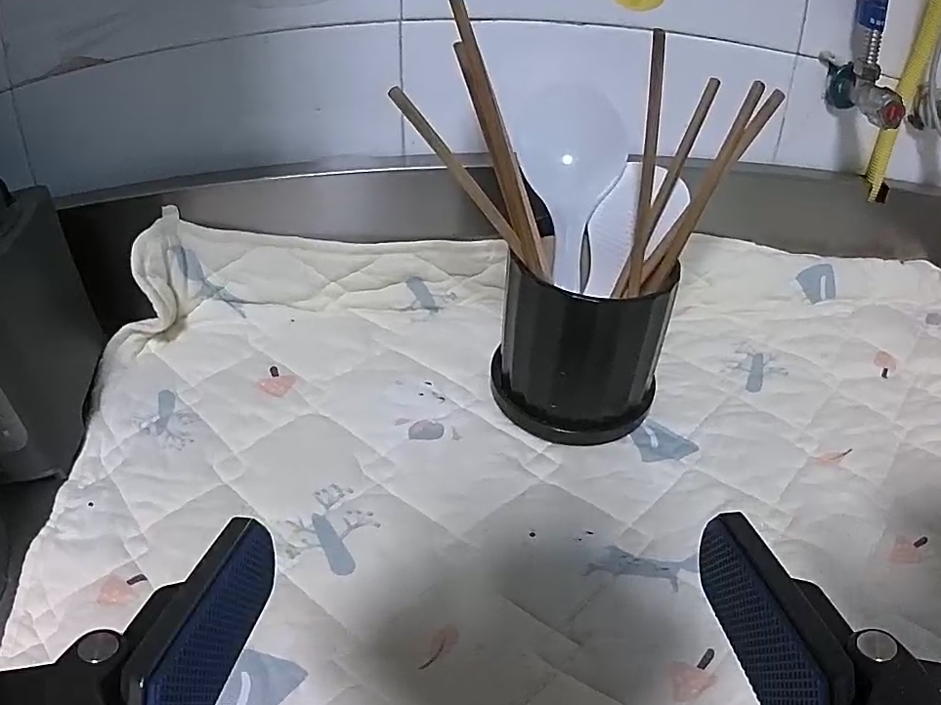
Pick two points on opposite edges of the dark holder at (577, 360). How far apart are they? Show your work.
Actual size ≈ 9.5 cm
Edge pixels: (503, 333), (656, 360)
Apparent size = √((656 - 503)² + (360 - 333)²) = 155 px
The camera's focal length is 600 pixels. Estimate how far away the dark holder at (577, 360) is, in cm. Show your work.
Distance from the camera = focal length × actual size / apparent size = 600 × 9.5 / 155 = 36.8 cm
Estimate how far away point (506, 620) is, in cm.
28.5
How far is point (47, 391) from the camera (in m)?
0.319
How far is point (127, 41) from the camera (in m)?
0.348
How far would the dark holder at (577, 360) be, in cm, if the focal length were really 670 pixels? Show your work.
Distance from the camera = focal length × actual size / apparent size = 670 × 9.5 / 155 = 41.1 cm
